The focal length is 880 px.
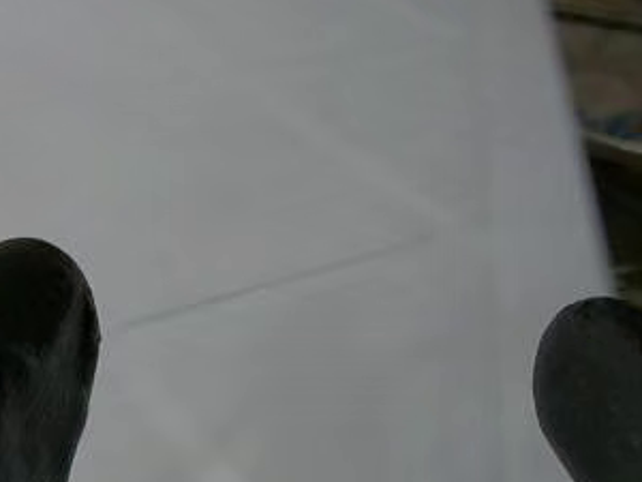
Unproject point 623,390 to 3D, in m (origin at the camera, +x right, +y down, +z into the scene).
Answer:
(0.030, 0.015, 0.089)

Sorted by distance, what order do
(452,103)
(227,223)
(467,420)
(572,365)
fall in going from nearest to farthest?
1. (572,365)
2. (467,420)
3. (227,223)
4. (452,103)

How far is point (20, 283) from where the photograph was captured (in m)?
0.089

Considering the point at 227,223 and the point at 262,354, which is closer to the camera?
the point at 262,354

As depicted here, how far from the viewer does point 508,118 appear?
0.344m

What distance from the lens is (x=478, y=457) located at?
20.2 centimetres

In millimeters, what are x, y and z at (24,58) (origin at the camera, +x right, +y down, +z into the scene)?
(-115, -71, 337)

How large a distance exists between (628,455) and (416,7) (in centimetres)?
36.6

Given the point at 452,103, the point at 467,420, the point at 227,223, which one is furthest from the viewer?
the point at 452,103

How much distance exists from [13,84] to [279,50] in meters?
0.110

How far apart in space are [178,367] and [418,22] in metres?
0.253

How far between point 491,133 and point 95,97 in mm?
147

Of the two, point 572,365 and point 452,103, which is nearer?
point 572,365

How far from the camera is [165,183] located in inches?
10.98

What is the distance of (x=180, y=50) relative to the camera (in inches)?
14.11

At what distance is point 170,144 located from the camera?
299 mm

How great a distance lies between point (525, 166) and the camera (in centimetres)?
31.5

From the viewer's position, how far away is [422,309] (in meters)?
0.244

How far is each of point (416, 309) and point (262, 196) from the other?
0.219 feet

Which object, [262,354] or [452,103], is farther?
[452,103]

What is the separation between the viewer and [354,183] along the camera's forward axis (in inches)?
11.51

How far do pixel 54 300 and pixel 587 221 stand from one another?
0.233 meters

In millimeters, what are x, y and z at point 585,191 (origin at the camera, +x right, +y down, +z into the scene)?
(91, -17, 307)
